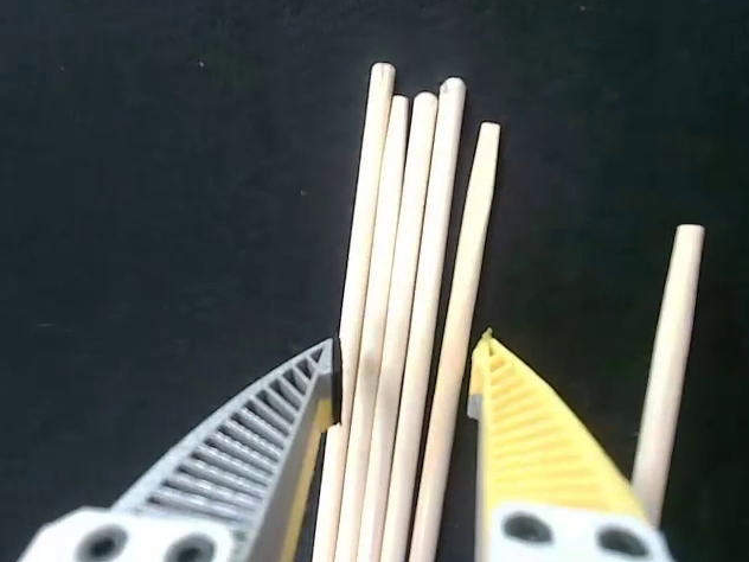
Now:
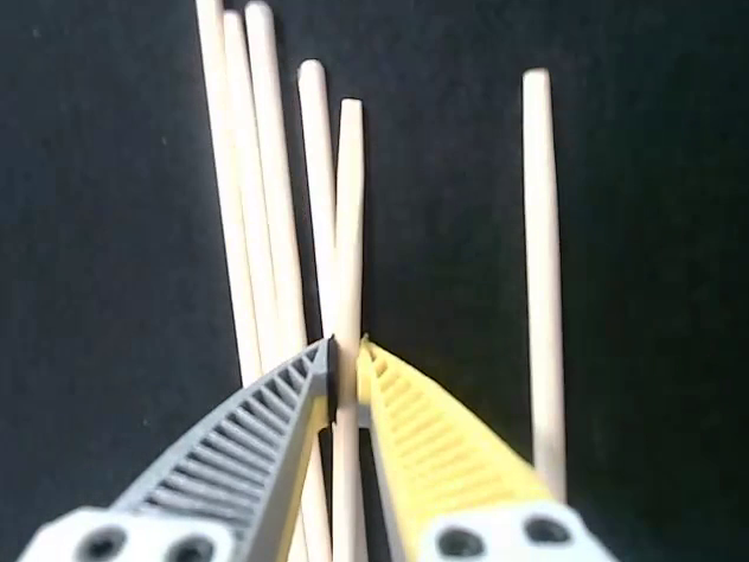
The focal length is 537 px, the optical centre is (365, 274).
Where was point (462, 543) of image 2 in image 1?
on the gripper
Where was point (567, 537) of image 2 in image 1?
on the gripper
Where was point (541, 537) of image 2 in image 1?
on the gripper
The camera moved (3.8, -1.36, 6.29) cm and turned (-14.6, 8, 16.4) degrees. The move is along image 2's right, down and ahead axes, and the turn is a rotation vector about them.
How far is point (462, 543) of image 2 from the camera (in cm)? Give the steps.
In image 1: it moves with the camera, so can't triangulate
Depth: about 7.6 cm
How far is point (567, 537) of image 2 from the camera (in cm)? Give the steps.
In image 1: it moves with the camera, so can't triangulate
Depth: about 7.4 cm
